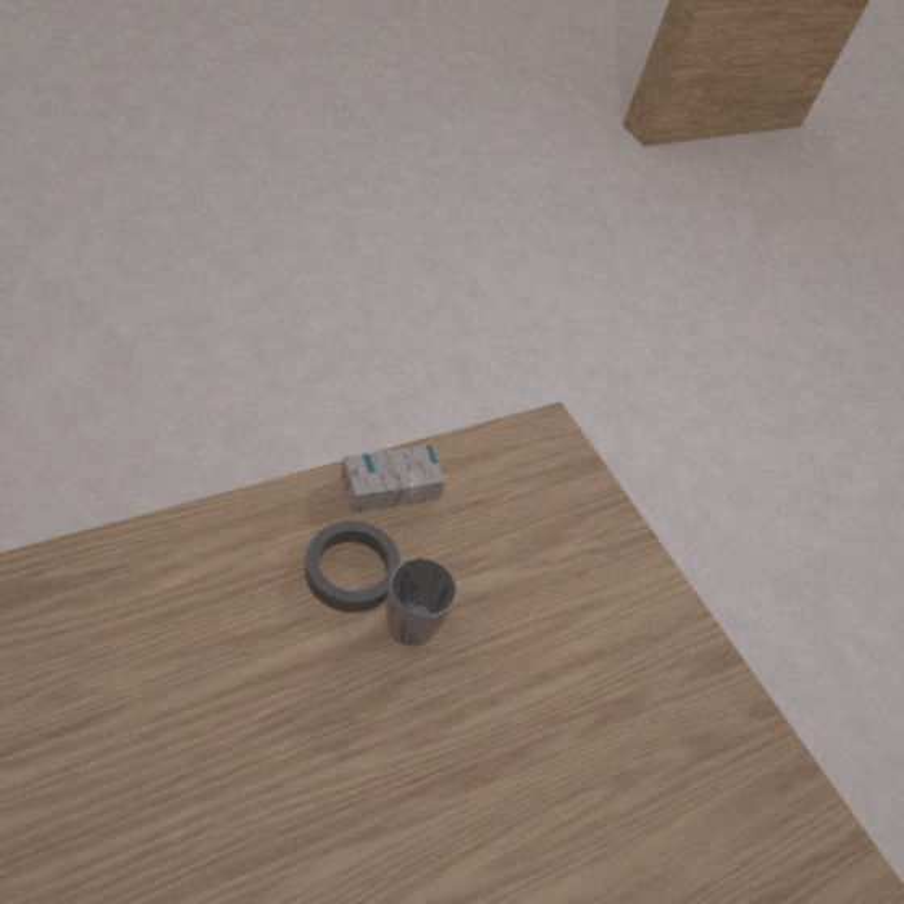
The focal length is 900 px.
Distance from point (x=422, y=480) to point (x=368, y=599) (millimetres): 164
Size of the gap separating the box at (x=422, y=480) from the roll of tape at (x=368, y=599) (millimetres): 26
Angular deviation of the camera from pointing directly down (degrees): 41
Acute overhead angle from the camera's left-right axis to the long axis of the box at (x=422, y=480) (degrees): 19
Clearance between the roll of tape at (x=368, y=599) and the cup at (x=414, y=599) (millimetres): 8
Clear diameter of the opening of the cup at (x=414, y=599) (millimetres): 64
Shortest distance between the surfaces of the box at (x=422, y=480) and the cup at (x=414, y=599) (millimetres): 118
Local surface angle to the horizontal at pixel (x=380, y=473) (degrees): 0
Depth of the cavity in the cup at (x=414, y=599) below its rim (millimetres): 78
